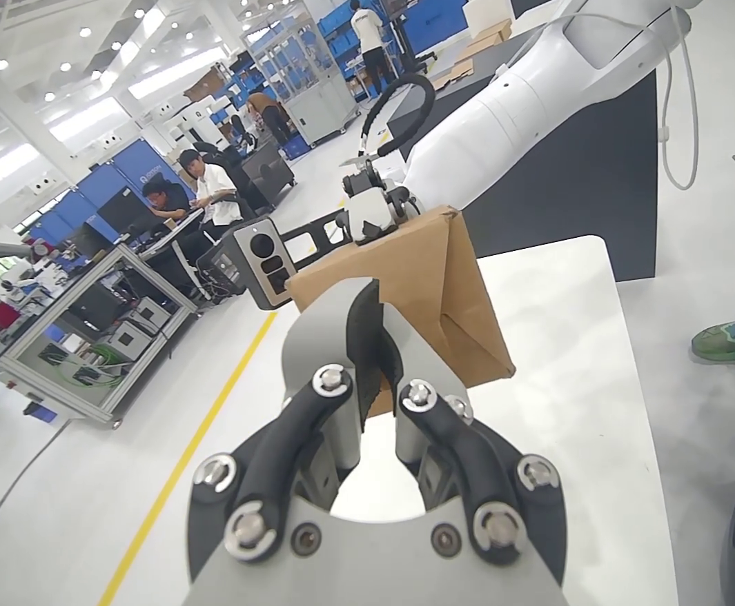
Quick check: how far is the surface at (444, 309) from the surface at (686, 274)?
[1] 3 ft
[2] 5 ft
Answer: 2
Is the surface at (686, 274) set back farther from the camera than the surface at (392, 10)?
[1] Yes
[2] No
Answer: 2
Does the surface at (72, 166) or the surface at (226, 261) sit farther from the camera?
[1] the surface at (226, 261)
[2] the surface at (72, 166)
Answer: 2
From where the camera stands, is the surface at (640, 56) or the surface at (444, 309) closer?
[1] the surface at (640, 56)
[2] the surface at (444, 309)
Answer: 2
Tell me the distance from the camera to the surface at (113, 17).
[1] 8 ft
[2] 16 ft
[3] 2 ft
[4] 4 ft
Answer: 2
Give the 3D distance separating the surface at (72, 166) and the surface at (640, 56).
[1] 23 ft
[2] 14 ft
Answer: 1
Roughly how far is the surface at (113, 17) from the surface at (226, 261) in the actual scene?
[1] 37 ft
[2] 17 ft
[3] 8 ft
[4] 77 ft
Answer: 2
